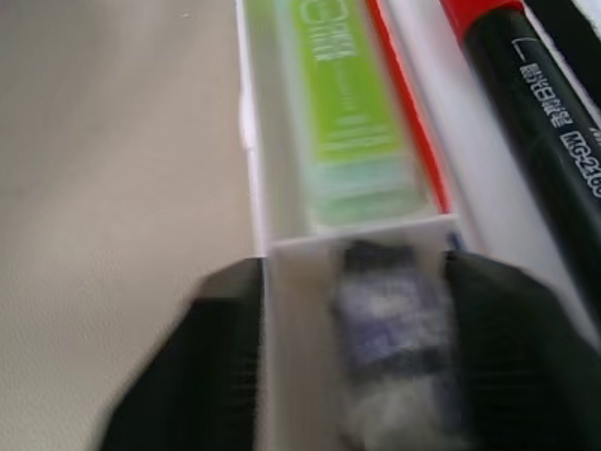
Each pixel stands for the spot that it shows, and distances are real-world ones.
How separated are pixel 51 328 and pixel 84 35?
0.117 meters

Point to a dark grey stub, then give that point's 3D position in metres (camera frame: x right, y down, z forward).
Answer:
[397,361], at (0.016, 0.022, 0.095)

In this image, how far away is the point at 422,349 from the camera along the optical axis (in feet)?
0.311

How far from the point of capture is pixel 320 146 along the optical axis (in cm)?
13.0

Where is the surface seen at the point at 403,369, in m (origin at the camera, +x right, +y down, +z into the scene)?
(0.016, 0.023, 0.094)

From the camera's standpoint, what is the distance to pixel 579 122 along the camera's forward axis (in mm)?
127

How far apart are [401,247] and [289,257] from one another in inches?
0.84

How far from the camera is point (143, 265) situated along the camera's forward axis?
13.8 centimetres

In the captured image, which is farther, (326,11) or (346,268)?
(326,11)

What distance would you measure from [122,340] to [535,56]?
0.115m

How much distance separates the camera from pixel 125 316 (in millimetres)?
130

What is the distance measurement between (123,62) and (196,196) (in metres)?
0.070

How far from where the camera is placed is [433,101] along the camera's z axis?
0.510 ft

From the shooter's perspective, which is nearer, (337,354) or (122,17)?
(337,354)

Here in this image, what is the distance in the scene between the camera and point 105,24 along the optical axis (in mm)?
208

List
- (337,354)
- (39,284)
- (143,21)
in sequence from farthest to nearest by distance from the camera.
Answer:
1. (143,21)
2. (39,284)
3. (337,354)

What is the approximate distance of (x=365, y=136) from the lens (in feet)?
0.426

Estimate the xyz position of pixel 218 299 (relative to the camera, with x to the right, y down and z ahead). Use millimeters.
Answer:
(-11, 10, 81)
